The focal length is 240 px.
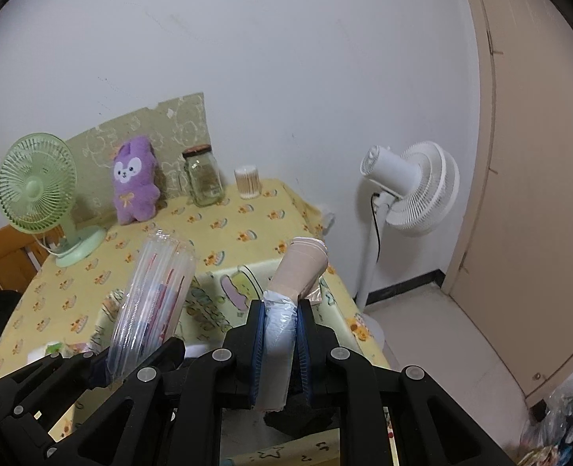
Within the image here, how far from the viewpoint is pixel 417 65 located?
58.9 cm

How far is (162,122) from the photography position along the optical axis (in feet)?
1.768

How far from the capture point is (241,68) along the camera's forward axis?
522 millimetres

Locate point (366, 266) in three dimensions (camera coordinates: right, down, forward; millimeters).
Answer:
(284, 115, 826)

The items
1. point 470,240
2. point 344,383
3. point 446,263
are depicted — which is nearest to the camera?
point 344,383

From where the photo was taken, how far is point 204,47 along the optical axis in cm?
46.5

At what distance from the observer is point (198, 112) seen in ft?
1.818

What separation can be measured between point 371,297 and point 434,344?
1.331ft

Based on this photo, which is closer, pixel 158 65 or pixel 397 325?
pixel 158 65

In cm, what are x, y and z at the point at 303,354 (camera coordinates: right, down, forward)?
(0.6, 4.4, 8.1)

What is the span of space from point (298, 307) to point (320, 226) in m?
0.672

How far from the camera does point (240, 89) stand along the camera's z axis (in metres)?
0.550

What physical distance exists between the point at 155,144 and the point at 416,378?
0.701 metres

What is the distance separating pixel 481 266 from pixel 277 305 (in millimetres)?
1189

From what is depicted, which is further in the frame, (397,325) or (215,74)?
(397,325)

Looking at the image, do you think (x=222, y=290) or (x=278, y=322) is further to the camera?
(x=222, y=290)

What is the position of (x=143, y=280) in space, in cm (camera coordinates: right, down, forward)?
(-8.3, 2.6, 12.2)

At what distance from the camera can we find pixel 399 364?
0.853 metres

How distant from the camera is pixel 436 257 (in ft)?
3.599

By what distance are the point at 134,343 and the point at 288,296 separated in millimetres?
92

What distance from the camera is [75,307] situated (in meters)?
0.290

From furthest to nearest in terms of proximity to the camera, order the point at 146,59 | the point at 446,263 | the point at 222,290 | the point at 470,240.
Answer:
1. the point at 446,263
2. the point at 470,240
3. the point at 146,59
4. the point at 222,290

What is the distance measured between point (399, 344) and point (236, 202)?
931 mm
